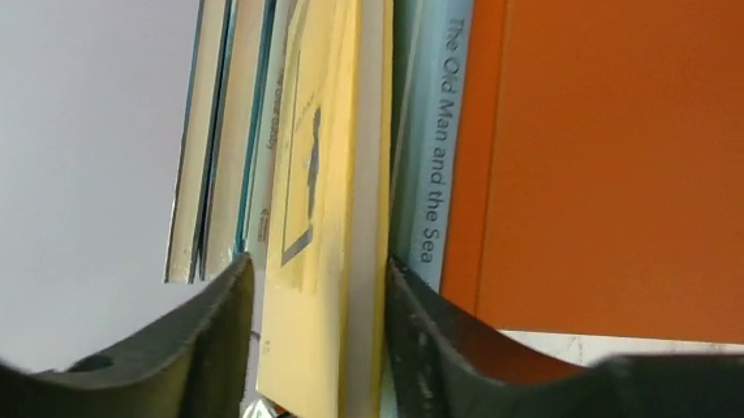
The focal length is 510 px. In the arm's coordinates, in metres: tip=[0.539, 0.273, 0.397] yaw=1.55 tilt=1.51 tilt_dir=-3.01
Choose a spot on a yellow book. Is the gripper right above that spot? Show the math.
Yellow book: pixel (329, 203)
Going straight down, the gripper lands at: (326, 263)
Error right in the image ~ 0.004 m
Error up in the image ~ 0.018 m
Image right, in the arm's axes = (cos(yaw), sin(yaw)) = (cos(1.55), sin(1.55)) = (0.021, 1.000)
Image up, in the arm's axes = (-sin(yaw), cos(yaw)) = (-1.000, 0.021)
Move = error right * image right + error up * image up = 0.004 * (0.021, 1.000) + 0.018 * (-1.000, 0.021) = (-0.018, 0.004) m
Target = tip + move = (0.539, 0.273) + (-0.018, 0.004) = (0.521, 0.277) m
Length of the move = sqrt((-0.018)**2 + 0.004**2) = 0.018 m
Lined up (within 0.02 m)? 0.018 < 0.02, so yes
